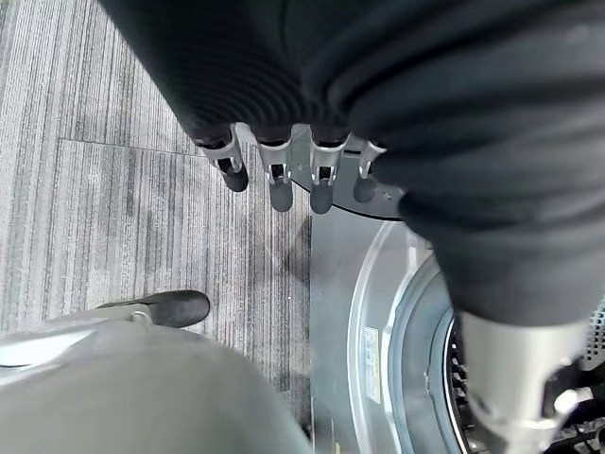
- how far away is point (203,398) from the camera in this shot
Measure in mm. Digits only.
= 130
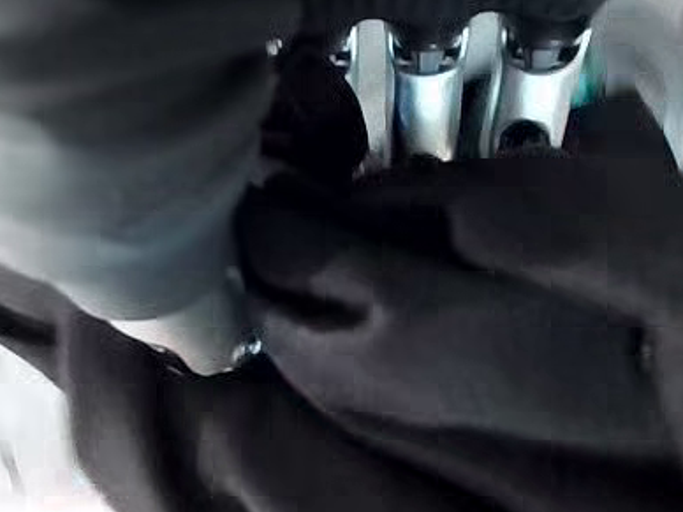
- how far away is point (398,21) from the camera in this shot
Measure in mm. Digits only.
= 90
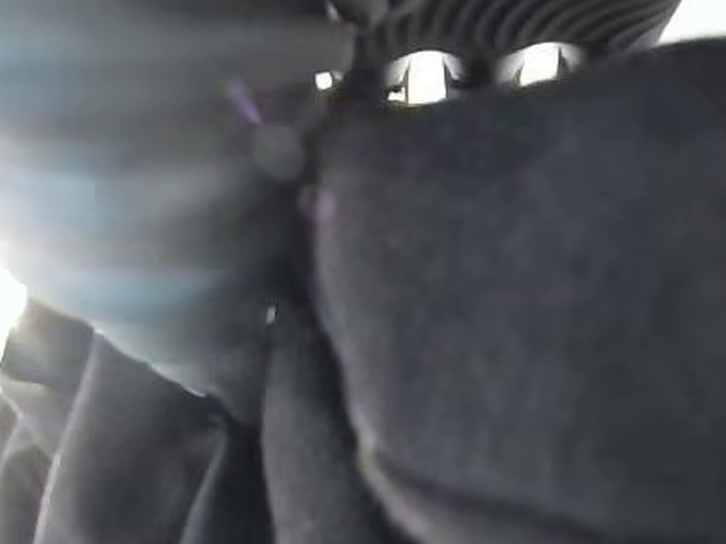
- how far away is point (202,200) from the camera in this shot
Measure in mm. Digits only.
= 61
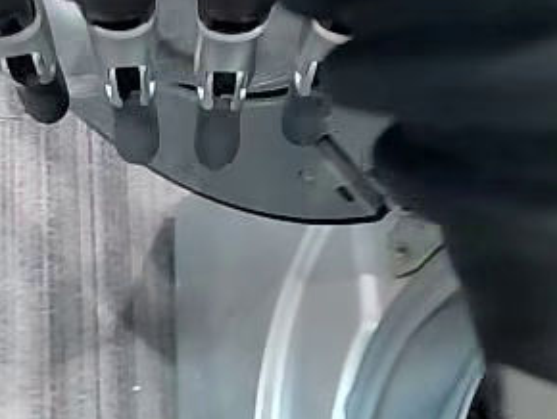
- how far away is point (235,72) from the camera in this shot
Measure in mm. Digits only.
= 135
